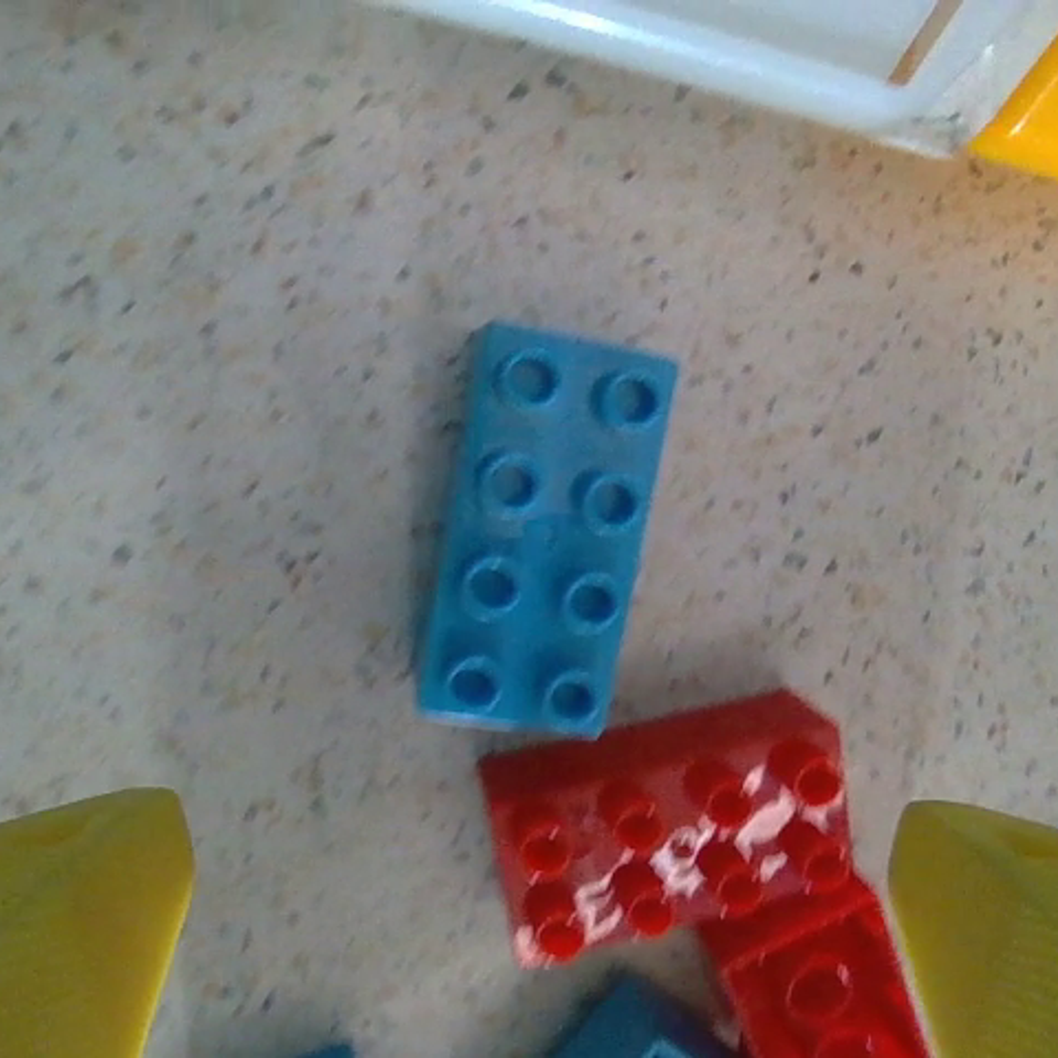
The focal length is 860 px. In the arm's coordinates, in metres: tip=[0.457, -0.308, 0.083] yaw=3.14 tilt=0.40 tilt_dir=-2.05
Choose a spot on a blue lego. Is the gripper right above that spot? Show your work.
Blue lego: pixel (567, 413)
Going straight down, the gripper lands at: (487, 712)
Offset right in the image ≈ 0.013 m
Offset up in the image ≈ 0.046 m
Image right, in the arm's axes = (cos(yaw), sin(yaw)) = (cos(3.14), sin(3.14)) = (-1.000, 0.002)
Image up, in the arm's axes = (-sin(yaw), cos(yaw)) = (-0.002, -1.000)
Move = offset right · image right + offset up · image up = 0.013 · (-1.000, 0.002) + 0.046 · (-0.002, -1.000) = (-0.013, -0.046) m
Goal = tip + move = (0.457, -0.308) + (-0.013, -0.046) = (0.444, -0.354) m
Length of the move = √((-0.013)² + (-0.046)²) = 0.048 m
Lined up (within 0.02 m)? 0.048 ≥ 0.02, so no
